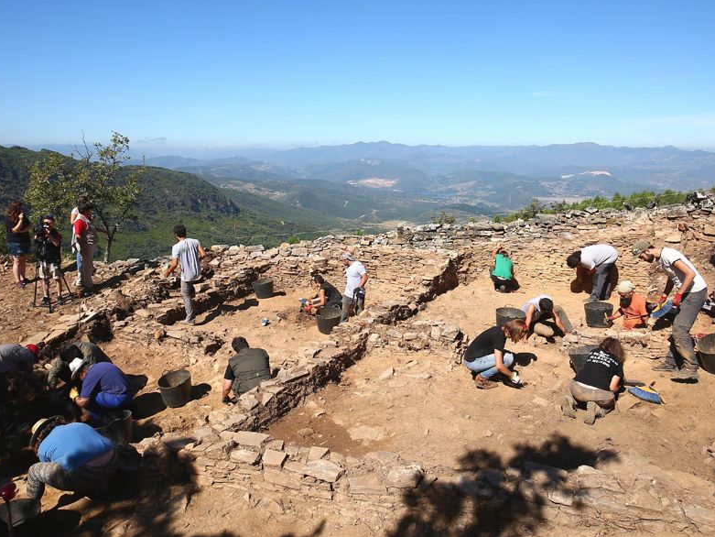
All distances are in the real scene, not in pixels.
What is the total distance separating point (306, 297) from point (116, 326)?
499 cm

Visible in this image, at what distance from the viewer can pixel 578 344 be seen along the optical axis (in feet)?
28.1

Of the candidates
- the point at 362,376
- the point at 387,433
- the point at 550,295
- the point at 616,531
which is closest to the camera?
the point at 616,531

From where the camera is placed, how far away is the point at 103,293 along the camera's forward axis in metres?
12.3

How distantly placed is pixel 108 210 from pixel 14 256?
8.49 metres

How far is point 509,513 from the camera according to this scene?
4.84 m

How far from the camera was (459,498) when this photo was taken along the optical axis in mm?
5002

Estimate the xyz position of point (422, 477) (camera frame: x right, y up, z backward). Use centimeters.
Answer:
(76, -241, -512)

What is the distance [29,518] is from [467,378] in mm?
6392

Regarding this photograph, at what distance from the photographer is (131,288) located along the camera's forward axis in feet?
42.1

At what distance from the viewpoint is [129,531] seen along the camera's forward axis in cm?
521

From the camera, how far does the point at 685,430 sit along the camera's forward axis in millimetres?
6171

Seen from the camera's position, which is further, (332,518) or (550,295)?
(550,295)

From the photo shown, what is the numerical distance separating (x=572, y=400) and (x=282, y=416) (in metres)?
4.62

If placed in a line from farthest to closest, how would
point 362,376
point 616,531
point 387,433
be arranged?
point 362,376 → point 387,433 → point 616,531

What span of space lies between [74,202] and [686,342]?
19.7m

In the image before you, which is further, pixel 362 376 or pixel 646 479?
pixel 362 376

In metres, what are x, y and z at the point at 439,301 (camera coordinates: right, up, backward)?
(2.40, -0.97, -12.85)

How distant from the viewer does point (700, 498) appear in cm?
444

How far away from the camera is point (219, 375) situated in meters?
9.19

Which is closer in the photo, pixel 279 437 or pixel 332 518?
pixel 332 518

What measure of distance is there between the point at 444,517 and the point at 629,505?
6.33 ft

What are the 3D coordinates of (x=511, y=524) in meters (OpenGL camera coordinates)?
(1.69, -2.79, -4.78)
